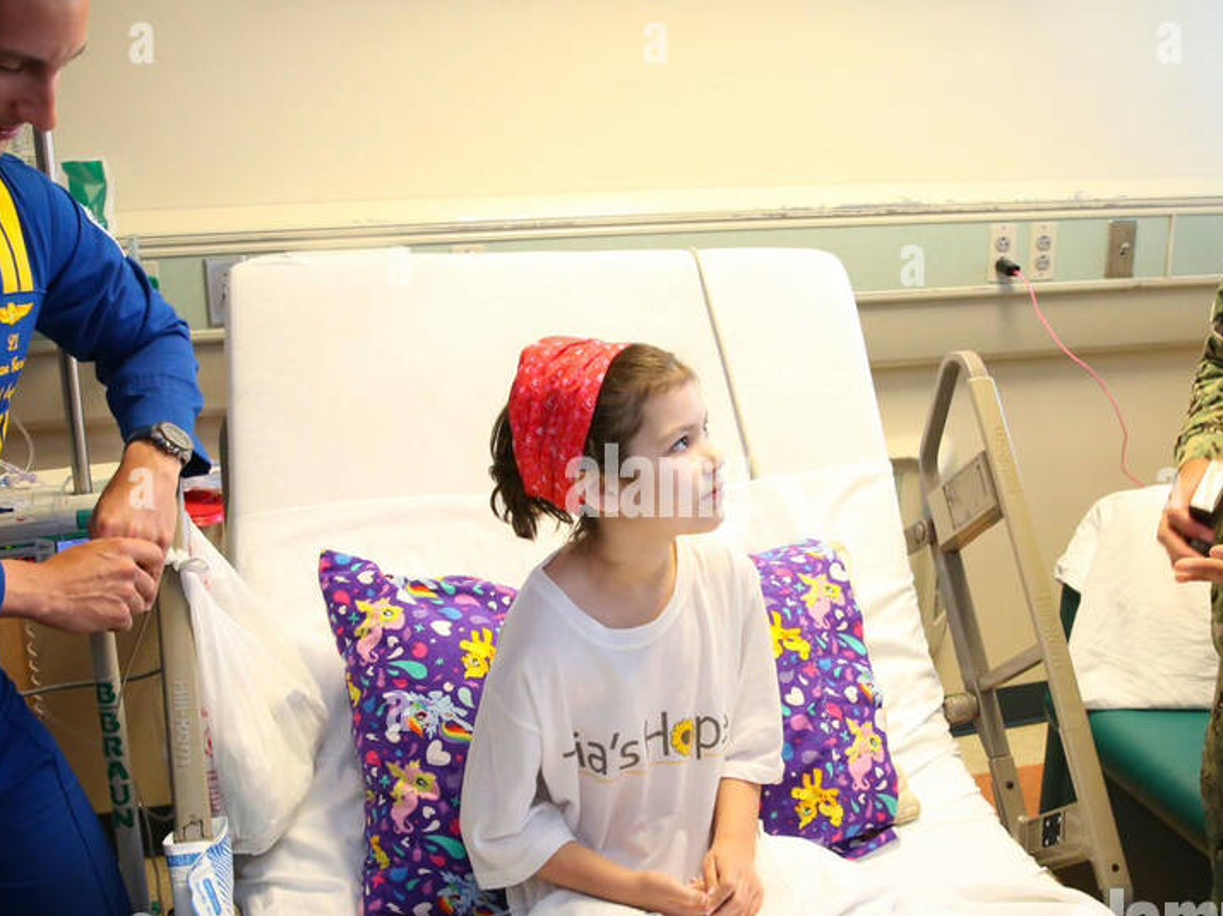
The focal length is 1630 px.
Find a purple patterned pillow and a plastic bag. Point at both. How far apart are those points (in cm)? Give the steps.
Purple patterned pillow: pixel (415, 735), depth ≈ 168.0 cm
Plastic bag: pixel (249, 699), depth ≈ 170.8 cm
Difference across the image ≈ 18.2 cm
Depth difference = 170.8 - 168.0 = 2.8 cm
Total distance = √(difference across the image² + depth difference²) = √(18.2² + 2.8²) = 18.4 cm
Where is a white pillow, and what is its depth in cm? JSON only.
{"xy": [1138, 610], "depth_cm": 239.8}
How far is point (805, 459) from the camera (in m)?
2.091
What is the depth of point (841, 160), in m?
2.795
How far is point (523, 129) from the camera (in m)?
2.612
